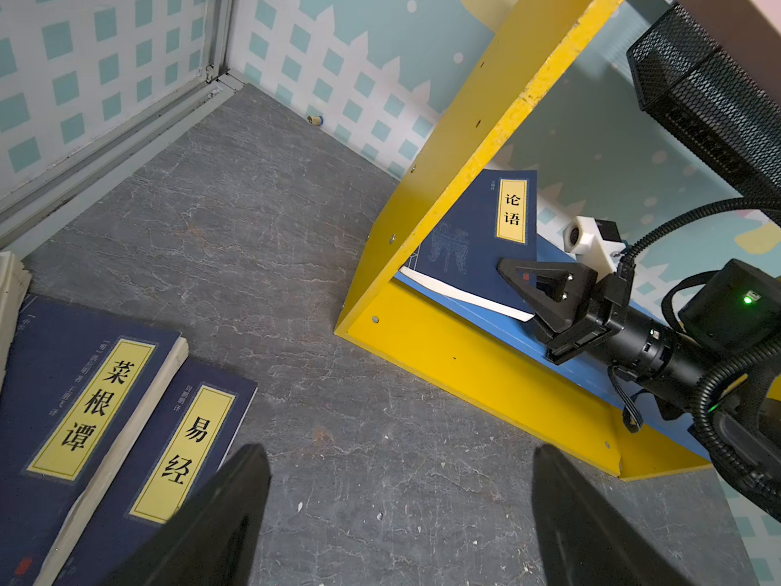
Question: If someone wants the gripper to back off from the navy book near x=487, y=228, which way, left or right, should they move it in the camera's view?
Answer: Left

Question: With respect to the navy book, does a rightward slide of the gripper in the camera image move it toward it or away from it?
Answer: Toward it

